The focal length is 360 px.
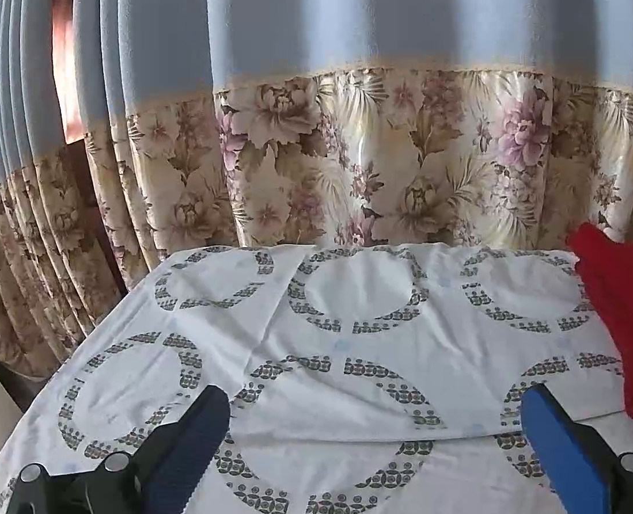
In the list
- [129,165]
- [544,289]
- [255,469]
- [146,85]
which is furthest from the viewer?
[129,165]

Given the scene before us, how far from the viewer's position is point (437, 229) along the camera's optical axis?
635 mm

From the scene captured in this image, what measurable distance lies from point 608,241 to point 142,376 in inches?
18.56

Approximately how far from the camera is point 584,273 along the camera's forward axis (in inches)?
10.47

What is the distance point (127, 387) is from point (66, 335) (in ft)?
3.506

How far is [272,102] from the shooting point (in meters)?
0.594

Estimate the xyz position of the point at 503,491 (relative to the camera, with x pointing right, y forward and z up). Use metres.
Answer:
(0.109, 0.158, -0.142)

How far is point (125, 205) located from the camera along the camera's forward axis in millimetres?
724

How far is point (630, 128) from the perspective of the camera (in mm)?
355

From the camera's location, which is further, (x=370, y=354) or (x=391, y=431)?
(x=370, y=354)

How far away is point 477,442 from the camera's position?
19.4 centimetres

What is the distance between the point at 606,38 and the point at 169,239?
88.5 centimetres

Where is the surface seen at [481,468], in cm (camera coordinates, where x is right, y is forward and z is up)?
(10.1, 17.7, -13.3)

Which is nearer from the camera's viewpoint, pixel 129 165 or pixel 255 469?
pixel 255 469

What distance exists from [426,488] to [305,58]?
62.9 cm

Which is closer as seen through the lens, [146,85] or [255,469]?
[255,469]

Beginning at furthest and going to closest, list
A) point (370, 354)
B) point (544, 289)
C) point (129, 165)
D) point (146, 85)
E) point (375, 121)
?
point (129, 165) → point (146, 85) → point (375, 121) → point (544, 289) → point (370, 354)

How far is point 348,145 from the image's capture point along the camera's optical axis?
0.538 m

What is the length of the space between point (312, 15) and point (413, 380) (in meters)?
0.575

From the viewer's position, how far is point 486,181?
51.7 cm

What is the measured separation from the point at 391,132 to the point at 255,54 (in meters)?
0.277

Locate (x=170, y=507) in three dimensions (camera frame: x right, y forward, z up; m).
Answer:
(-0.039, 0.065, -0.059)

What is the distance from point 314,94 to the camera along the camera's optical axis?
23.52 inches
